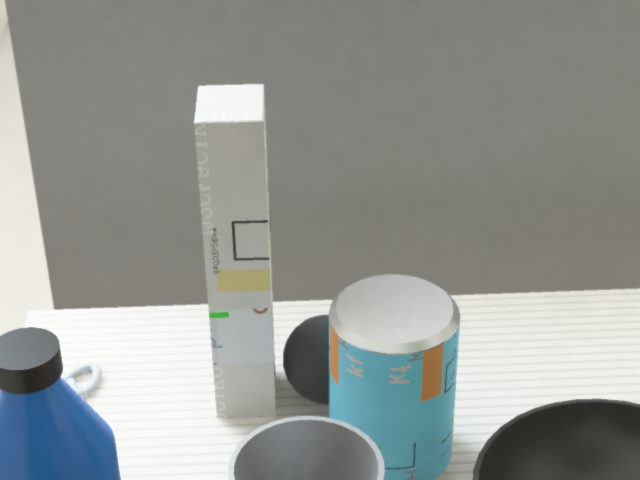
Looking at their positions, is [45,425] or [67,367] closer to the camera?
[45,425]

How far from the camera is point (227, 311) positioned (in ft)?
2.408

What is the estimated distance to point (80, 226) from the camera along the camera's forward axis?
994mm

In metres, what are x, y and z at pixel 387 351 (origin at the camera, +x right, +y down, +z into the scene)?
(0.036, 0.060, 0.663)

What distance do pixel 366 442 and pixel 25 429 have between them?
0.620ft

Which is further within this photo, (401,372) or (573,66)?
(573,66)

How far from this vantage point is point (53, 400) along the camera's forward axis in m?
0.530

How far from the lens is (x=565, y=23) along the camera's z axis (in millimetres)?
918

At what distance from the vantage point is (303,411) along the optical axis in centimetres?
78.4

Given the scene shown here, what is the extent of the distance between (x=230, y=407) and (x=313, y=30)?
0.299m

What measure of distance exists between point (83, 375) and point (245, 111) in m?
0.244

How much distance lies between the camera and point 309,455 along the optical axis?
66.2 cm

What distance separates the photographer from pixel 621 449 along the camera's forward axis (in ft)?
2.352

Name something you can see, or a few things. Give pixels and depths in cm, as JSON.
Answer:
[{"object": "box", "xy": [237, 247], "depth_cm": 71.0}]

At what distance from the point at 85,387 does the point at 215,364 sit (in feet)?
0.326

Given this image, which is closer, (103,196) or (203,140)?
(203,140)

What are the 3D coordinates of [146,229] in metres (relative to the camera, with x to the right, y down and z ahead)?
(-0.141, -0.009, 0.998)

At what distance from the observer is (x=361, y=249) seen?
101.8 centimetres
